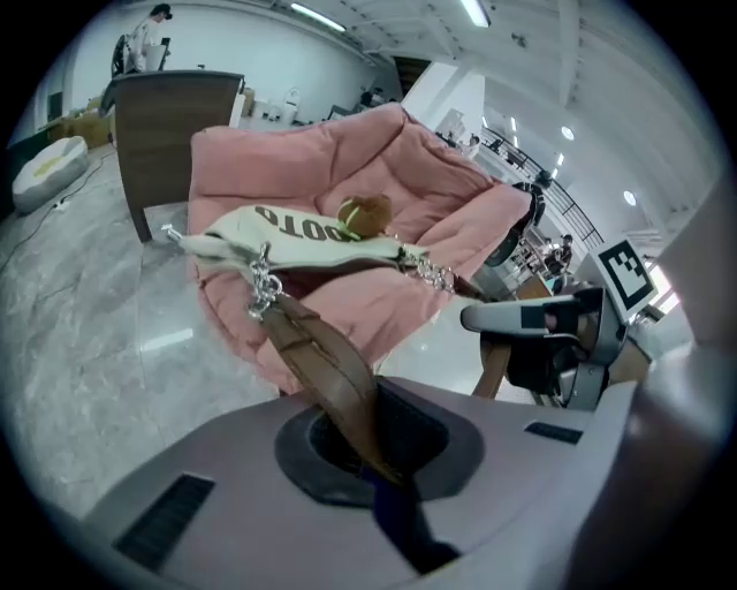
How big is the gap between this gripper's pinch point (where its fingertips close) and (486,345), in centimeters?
10.3

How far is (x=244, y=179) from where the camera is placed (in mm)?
321

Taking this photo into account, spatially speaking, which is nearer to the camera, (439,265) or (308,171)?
(439,265)

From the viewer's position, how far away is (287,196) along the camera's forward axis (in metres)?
0.443

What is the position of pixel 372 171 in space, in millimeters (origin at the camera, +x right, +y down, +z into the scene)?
(14, -419, 519)

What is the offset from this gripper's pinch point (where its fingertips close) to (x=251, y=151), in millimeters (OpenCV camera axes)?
(-283, -390, 184)

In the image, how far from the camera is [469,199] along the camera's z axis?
44.9 centimetres

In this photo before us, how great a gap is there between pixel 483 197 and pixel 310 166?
507 millimetres

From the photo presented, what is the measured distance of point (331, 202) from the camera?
1.696 ft

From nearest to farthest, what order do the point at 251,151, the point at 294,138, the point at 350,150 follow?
the point at 251,151
the point at 294,138
the point at 350,150

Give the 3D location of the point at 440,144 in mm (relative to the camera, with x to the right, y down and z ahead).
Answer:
(236, -490, 440)

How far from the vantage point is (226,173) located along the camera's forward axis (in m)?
0.282

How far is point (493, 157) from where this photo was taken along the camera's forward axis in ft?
14.823

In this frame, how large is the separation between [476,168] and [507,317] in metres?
0.553

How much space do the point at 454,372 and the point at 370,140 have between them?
1306mm

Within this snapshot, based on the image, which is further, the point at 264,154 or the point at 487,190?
the point at 487,190

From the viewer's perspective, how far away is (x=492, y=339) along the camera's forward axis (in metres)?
0.130

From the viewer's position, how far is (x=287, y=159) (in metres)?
0.369

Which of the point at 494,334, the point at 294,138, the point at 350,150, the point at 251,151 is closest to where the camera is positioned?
the point at 494,334

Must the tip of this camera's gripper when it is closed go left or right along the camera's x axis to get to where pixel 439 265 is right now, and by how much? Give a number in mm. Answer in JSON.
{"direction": "right", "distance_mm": 119}

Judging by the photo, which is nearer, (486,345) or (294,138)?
(486,345)

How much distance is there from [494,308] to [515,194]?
505 millimetres

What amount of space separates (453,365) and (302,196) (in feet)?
4.106

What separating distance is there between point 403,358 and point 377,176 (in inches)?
33.43

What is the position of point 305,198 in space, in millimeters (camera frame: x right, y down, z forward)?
(-199, -303, 495)

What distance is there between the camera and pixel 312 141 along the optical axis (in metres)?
0.403
